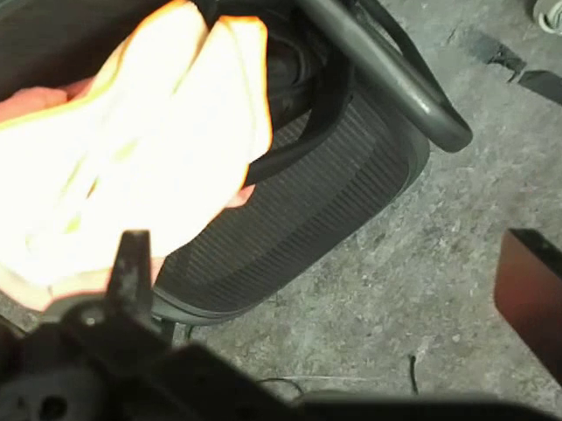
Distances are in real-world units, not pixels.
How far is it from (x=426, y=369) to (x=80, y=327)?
5.858 feet

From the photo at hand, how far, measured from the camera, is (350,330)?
1714 millimetres

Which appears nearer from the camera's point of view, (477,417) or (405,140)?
(477,417)

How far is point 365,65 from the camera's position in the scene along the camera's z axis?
2.054 feet

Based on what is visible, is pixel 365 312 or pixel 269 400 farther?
pixel 365 312

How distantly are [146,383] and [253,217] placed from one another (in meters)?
0.91

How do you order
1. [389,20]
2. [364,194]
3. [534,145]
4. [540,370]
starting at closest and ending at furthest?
[364,194]
[389,20]
[534,145]
[540,370]

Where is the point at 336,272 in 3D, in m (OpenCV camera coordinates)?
(0.130, 0.151, 1.612)

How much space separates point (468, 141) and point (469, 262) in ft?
3.09

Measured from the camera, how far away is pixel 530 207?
1543 millimetres

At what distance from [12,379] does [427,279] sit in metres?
1.59

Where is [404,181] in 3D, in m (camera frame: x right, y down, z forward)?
(0.178, -0.044, 0.972)

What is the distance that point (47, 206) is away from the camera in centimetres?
41.8

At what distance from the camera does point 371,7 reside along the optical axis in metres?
1.23

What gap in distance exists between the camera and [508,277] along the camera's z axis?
165 mm

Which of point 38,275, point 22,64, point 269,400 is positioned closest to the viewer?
point 269,400

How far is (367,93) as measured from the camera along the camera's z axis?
86.1cm

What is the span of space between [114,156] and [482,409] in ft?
1.15

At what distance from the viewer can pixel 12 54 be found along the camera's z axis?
0.36m

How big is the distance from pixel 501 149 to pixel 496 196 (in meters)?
0.12

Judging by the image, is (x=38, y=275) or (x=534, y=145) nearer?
(x=38, y=275)

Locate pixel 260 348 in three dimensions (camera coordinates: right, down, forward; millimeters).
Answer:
(-59, 362, 1725)

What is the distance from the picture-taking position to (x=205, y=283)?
1.06 m
